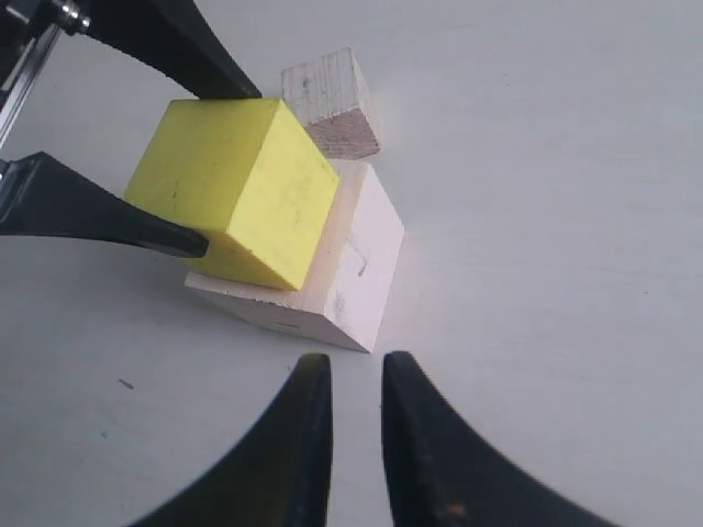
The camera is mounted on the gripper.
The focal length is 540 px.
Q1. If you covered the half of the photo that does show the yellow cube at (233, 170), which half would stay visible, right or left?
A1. right

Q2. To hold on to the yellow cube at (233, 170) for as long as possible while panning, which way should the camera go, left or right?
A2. left

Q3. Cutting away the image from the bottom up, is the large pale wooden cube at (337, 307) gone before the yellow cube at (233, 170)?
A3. yes

